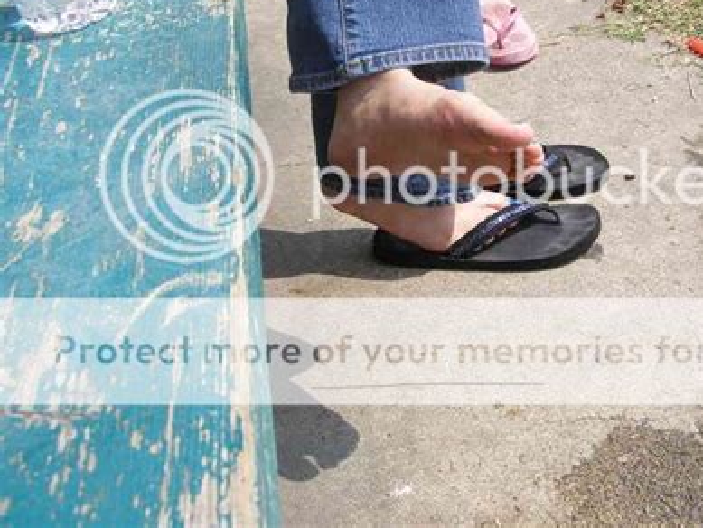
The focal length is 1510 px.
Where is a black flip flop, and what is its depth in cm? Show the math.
Location: (505, 241)
Edge pixels: (376, 257), (599, 228)
Span in pixels = √((599 - 376)² + (257 - 228)²) = 225 px
True span ≈ 25.4 cm
Depth = focal length · true span / span in pixels = 1510 · 25.4 / 225 = 170.5 cm
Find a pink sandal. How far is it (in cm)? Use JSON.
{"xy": [506, 33], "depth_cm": 214.7}
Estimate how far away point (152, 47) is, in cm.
134.2
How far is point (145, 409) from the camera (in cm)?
97.3
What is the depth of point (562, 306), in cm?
164.3
